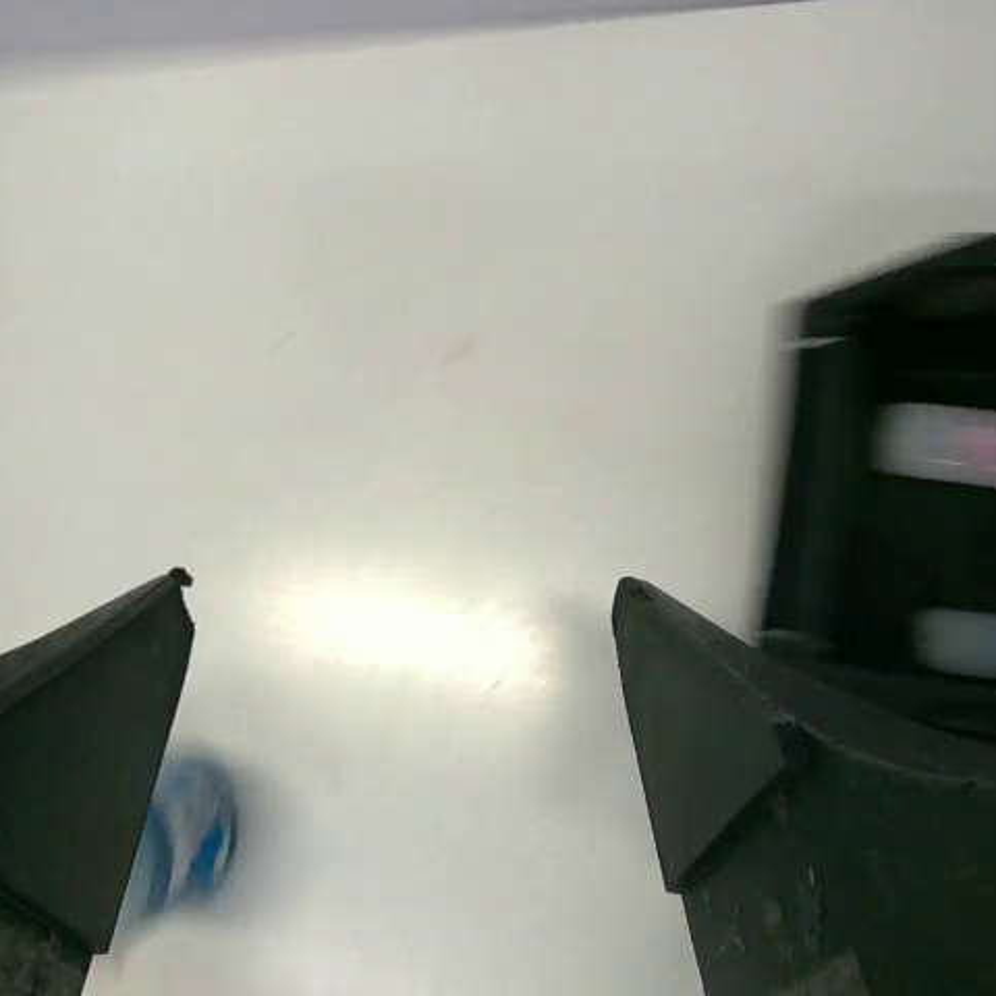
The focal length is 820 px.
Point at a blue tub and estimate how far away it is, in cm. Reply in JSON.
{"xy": [187, 831], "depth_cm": 29.7}
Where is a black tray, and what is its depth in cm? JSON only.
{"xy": [932, 519], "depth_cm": 25.9}
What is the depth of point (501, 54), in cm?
34.8
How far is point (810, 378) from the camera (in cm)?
24.5
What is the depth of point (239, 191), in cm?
38.2
